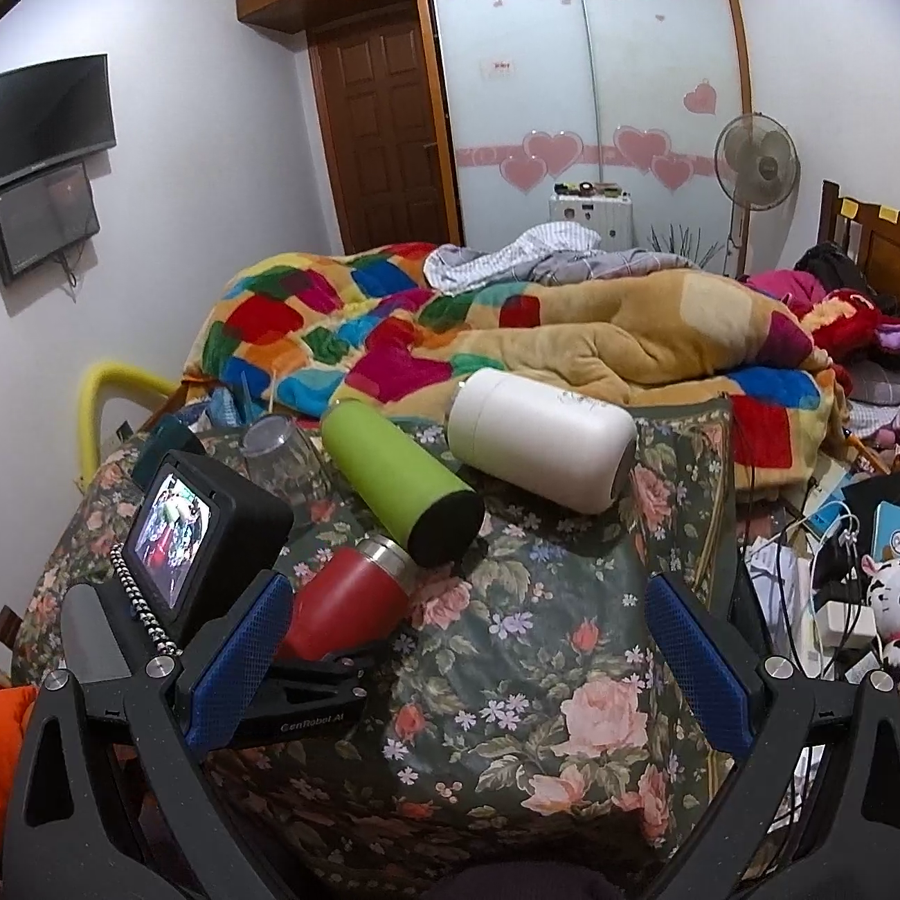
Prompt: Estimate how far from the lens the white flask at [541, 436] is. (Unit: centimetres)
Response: around 30 cm

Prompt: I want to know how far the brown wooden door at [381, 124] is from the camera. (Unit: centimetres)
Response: around 210 cm

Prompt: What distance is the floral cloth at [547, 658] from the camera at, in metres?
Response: around 0.25 m

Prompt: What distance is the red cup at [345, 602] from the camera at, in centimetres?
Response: around 24 cm

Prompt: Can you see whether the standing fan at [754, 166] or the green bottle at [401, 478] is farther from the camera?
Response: the standing fan

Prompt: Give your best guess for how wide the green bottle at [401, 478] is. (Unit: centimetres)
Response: around 6 cm

